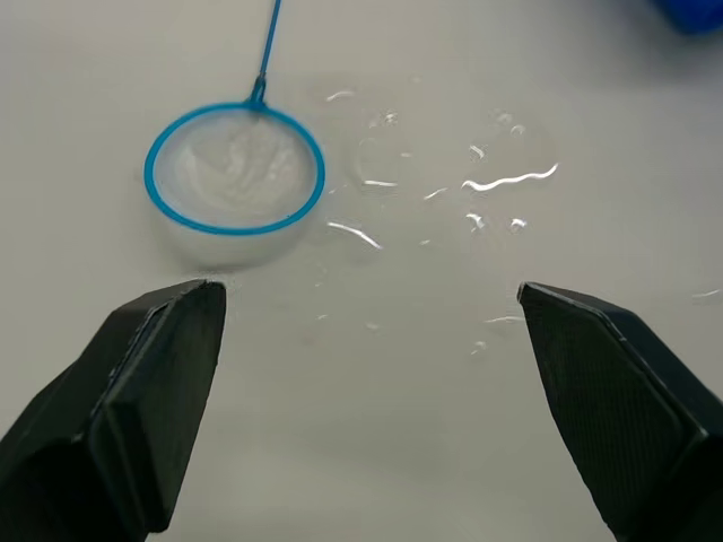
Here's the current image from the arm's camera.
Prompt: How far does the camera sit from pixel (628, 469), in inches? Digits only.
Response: 2.6

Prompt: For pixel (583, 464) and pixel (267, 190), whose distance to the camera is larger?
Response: pixel (267, 190)

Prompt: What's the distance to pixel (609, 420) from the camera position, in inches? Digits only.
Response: 2.7

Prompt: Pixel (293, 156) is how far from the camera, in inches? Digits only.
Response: 7.3

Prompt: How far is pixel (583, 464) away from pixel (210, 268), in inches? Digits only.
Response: 5.5

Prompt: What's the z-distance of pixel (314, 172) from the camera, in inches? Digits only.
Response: 7.2

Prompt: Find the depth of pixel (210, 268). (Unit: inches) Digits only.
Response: 6.7

